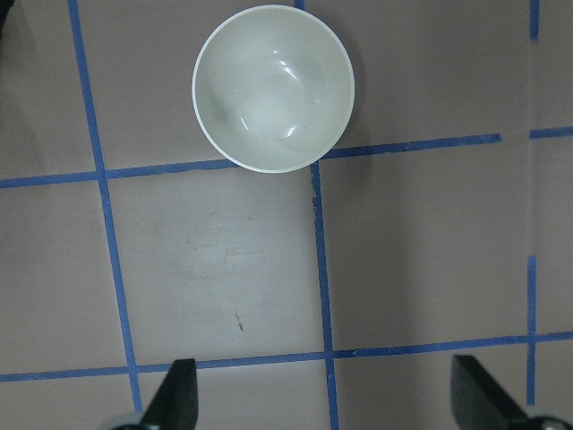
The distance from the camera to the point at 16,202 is 0.490 m.
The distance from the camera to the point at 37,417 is 0.543 m.
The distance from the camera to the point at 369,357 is 0.516 m.
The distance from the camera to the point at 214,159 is 0.477 m.
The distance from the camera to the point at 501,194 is 0.476 m.
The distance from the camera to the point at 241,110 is 0.467 m.
